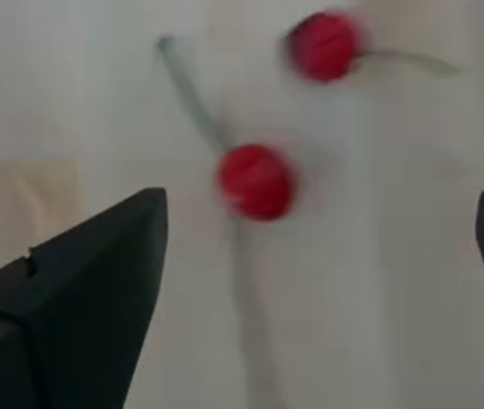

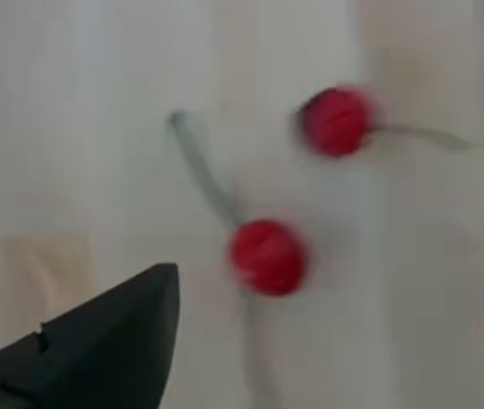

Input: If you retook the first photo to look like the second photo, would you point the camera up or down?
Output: Up
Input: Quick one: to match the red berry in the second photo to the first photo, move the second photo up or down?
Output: Up
